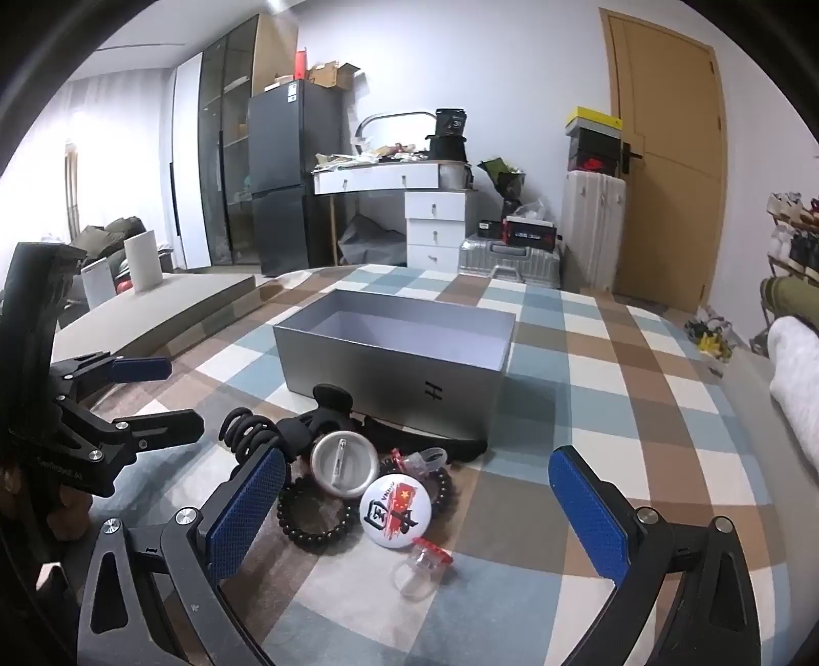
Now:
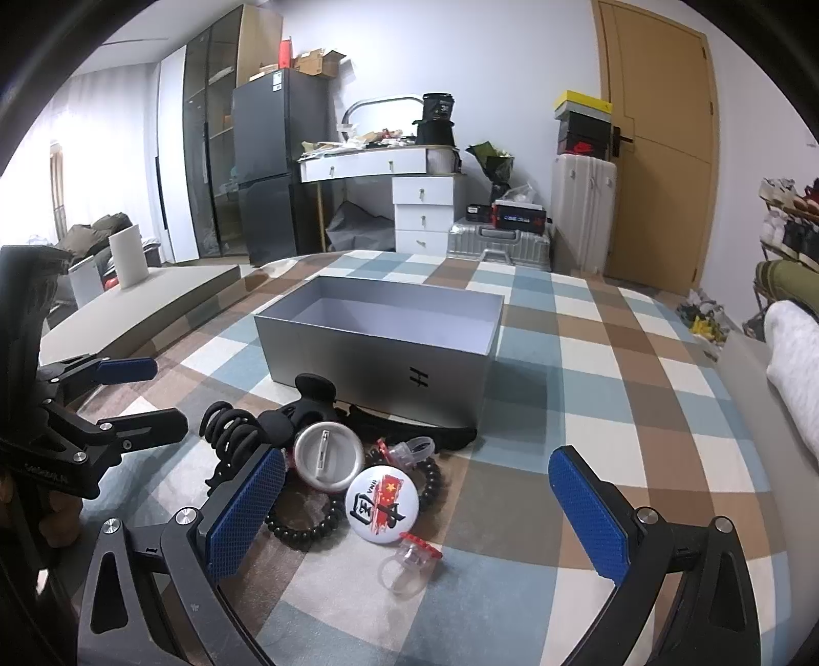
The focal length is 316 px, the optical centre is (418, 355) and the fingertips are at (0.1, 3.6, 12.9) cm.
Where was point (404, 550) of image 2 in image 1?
[416, 555]
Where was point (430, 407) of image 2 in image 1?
[444, 419]
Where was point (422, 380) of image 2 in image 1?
[436, 394]
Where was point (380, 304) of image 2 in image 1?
[395, 318]
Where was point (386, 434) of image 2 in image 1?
[401, 444]
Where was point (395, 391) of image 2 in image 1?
[410, 403]
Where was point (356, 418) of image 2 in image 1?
[372, 428]
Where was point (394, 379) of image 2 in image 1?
[410, 392]
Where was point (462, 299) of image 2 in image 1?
[475, 316]
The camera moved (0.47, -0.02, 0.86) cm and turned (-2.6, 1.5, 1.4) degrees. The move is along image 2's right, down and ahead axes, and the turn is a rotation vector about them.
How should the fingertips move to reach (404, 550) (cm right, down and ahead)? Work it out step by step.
Same point in image 1: (416, 555)
Lens distortion: too large to triangulate
Estimated depth ≈ 13.8 cm
Right of the camera ≈ -0.7 cm
Down from the camera ≈ 9.9 cm
From the fingertips = (right, down, depth) − fingertips = (-0.7, 9.9, 13.8) − (0.1, 3.6, 12.9) = (-0.8, 6.3, 0.9) cm
Between the fingers? no
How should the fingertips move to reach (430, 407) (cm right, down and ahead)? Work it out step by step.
Same point in image 1: (444, 419)
Lens distortion: small
Corrected for the turn = (444, 419) rotated by (2.6, -1.5, -1.4) degrees = (437, 404)
Disparity in x = 437 − 430 = 7 px, too small to triangulate
Estimated depth ≈ 20.9 cm
Right of the camera = (x − centre x) × depth ÷ focal length = (430 − 418) × 20.9 ÷ 316 = 0.8 cm
Down from the camera = (y − centre y) × depth ÷ focal length = (407 − 355) × 20.9 ÷ 316 = 3.4 cm
From the fingertips = (right, down, depth) − fingertips = (0.8, 3.4, 20.9) − (0.1, 3.6, 12.9) = (0.7, -0.2, 8.0) cm
Between the fingers? no
